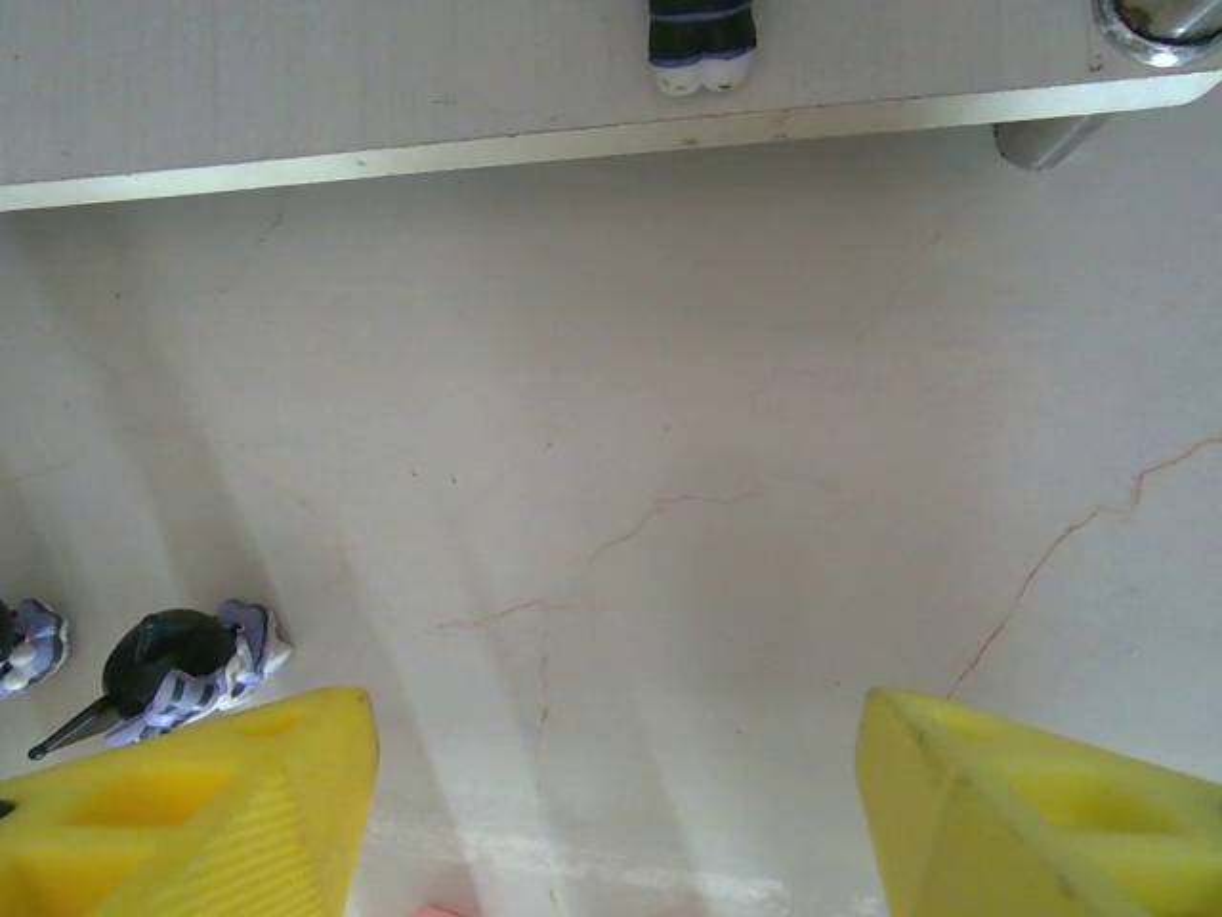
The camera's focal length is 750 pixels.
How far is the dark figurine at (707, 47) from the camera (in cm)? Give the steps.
Actual size ≈ 2.2 cm
Edge pixels: (650, 47), (755, 47)
Size in the image = 755 - 650 = 105 px
Distance from the camera = focal length * actual size / size in the image = 750 * 2.2 / 105 = 15.7 cm
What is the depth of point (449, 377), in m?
0.246
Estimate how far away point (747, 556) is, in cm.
23.1
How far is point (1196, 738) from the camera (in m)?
0.212
